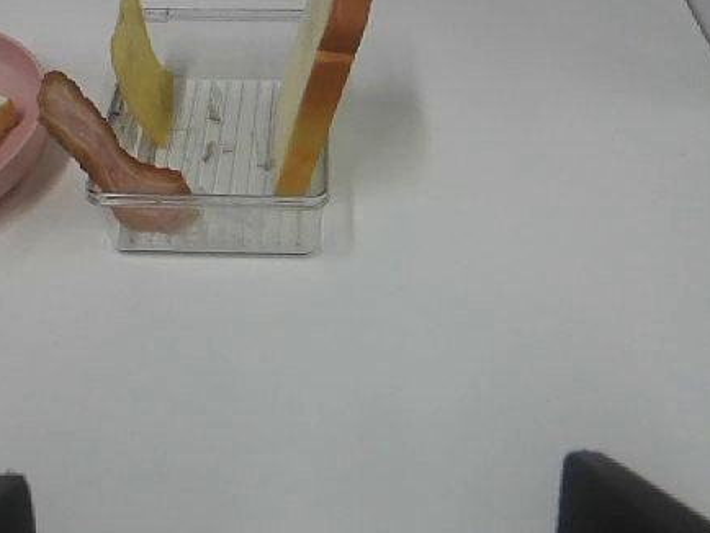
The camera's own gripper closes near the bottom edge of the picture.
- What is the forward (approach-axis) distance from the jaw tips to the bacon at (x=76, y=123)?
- Approx. 0.342 m
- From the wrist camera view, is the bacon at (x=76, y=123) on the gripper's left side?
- Yes
